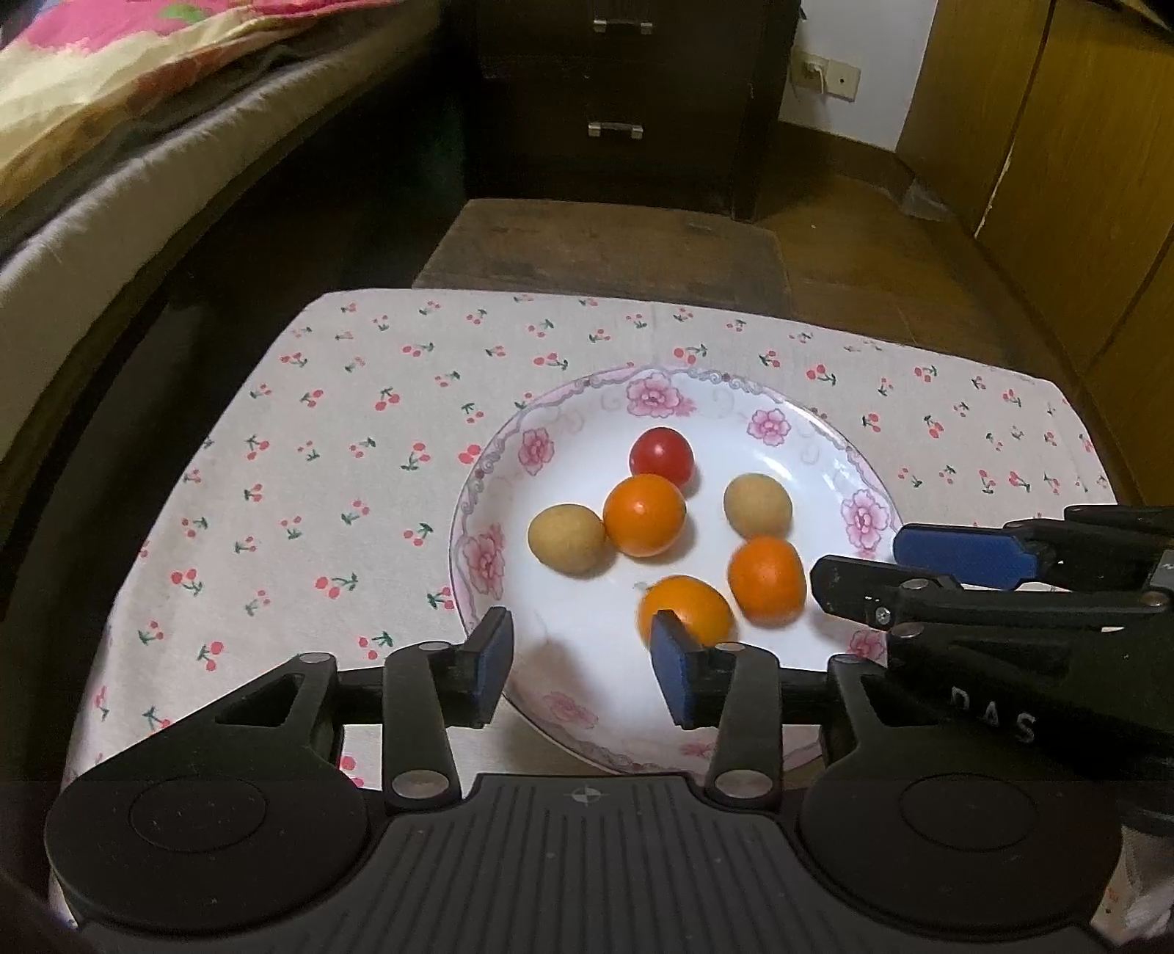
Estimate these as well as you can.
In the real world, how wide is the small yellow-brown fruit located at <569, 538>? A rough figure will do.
Approximately 1 inch.

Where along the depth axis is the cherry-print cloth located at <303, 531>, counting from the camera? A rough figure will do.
Looks like 9 inches.

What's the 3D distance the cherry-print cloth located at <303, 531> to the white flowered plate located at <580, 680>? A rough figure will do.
Straight line: 6 inches.

